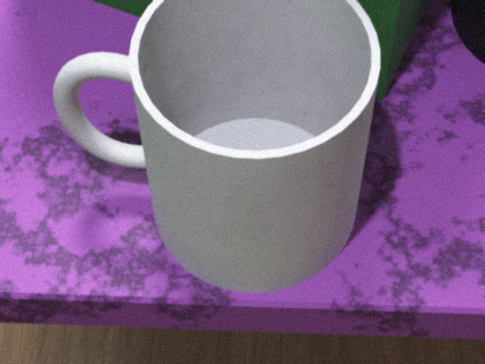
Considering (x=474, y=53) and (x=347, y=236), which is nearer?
(x=347, y=236)

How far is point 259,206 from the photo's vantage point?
37.8 centimetres

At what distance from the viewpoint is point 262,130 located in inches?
18.84

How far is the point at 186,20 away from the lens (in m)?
0.409

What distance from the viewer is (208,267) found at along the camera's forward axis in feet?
1.408

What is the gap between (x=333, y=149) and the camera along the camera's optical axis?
1.189 ft

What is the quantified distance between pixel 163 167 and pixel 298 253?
0.070 m

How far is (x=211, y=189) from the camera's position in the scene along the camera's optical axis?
1.226ft

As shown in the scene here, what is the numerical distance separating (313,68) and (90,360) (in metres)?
0.828

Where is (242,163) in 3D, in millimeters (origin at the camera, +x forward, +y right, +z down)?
(354, 0, -6)

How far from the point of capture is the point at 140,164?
44.3 centimetres

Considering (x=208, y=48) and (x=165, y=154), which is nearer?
(x=165, y=154)

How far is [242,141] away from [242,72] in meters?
0.037

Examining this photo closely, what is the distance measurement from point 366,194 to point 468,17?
0.337ft

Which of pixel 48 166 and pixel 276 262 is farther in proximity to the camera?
pixel 48 166

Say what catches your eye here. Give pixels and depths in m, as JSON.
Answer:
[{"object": "mug", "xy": [248, 105], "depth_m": 0.473}]

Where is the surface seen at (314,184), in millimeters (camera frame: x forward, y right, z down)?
(375, 26, 1)

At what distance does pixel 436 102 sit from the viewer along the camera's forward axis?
49.1cm
